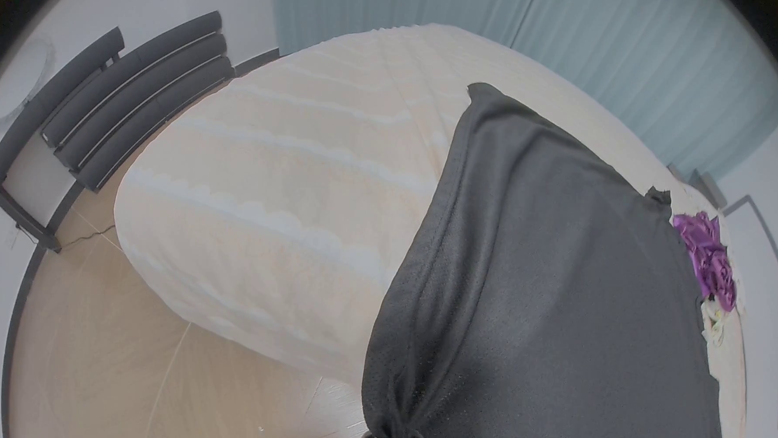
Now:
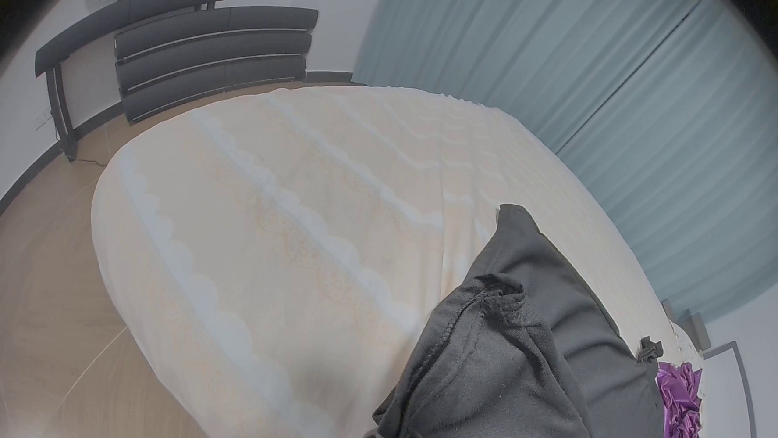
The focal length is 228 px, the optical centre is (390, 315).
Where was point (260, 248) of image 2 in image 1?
[282, 171]
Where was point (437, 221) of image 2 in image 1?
[406, 118]
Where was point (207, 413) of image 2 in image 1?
[280, 292]
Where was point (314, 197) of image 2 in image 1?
[305, 132]
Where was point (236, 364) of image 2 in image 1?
[293, 239]
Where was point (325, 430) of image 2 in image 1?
[373, 260]
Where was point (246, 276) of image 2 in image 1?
[279, 189]
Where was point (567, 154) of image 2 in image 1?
[521, 46]
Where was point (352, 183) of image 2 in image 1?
[328, 115]
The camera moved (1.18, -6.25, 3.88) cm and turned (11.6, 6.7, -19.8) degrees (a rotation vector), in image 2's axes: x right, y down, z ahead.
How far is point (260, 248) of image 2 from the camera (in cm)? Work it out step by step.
In image 1: (282, 171)
Lens distortion: too large to triangulate
Depth by eye ≈ 11.4 cm
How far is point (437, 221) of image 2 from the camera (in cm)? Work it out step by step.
In image 1: (406, 118)
Lens distortion: too large to triangulate
Depth by eye ≈ 17.9 cm
